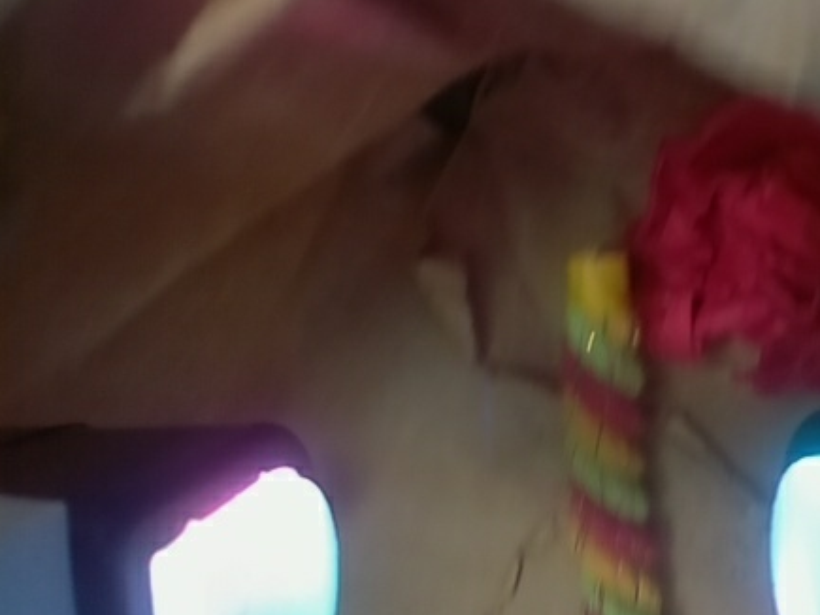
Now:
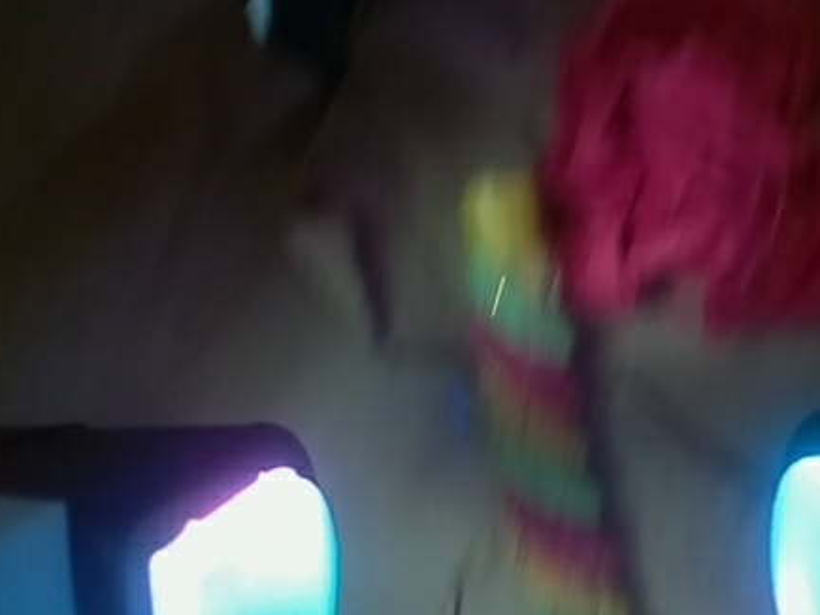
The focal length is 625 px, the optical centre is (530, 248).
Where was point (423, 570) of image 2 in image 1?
[496, 541]
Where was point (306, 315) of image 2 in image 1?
[421, 326]
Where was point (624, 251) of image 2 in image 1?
[694, 315]
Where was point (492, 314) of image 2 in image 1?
[586, 351]
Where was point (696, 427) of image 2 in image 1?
[729, 456]
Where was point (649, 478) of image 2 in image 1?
[686, 492]
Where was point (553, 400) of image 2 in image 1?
[621, 424]
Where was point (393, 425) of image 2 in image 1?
[483, 423]
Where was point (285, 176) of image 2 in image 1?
[415, 210]
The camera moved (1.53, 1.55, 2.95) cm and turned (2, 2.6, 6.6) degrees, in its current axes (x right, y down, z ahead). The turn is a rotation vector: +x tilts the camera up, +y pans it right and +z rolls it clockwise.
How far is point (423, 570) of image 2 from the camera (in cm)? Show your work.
Same point in image 1: (496, 541)
Lens distortion: small
Corrected for the turn = (496, 541) rotated by (-2, -2.6, -6.6) degrees = (503, 572)
Disparity in x = 503 - 423 = 80 px
Pixels from centre = 503 - 530 = -27 px
Depth = (focal length * move right - pixels from centre * move ahead) / disparity = (625 * 1.53 - (-27) * 2.95) / 80 = (956.25 - (-79.65)) / 80 = 1035.9 / 80 = 12.9 cm
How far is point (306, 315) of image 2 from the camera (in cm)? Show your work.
Same point in image 1: (421, 326)
Lens distortion: small
Corrected for the turn = (421, 326) rotated by (-2, -2.6, -6.6) degrees = (402, 363)
Disparity in x = 402 - 306 = 96 px
Pixels from centre = 402 - 530 = -128 px
Depth = (focal length * move right - pixels from centre * move ahead) / disparity = (625 * 1.53 - (-128) * 2.95) / 96 = (956.25 - (-377.6)) / 96 = 1333.85 / 96 = 13.9 cm
